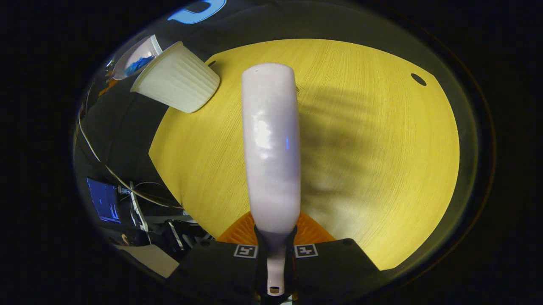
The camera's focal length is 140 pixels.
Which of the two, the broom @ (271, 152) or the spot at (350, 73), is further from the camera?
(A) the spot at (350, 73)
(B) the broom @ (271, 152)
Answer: A
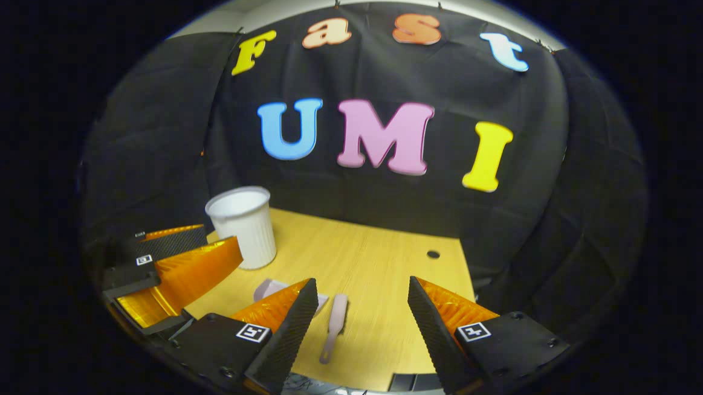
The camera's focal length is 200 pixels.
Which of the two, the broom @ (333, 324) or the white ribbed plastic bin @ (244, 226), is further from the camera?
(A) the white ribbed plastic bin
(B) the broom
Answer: A
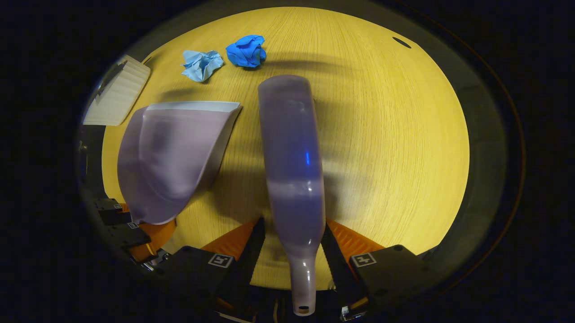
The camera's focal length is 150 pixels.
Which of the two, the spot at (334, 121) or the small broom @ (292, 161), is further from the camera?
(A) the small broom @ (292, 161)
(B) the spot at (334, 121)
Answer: B
